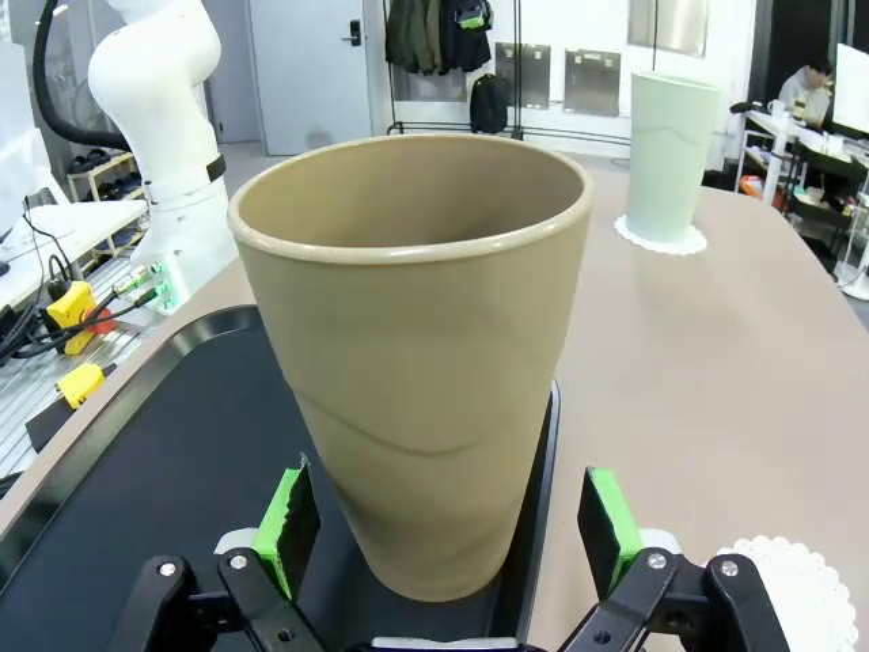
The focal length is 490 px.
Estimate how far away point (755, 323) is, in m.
0.33
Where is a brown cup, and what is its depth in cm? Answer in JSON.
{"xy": [412, 261], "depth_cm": 7.8}
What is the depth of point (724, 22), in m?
2.63
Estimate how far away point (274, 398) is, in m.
0.28
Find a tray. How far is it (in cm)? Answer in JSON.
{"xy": [170, 472], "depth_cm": 23.5}
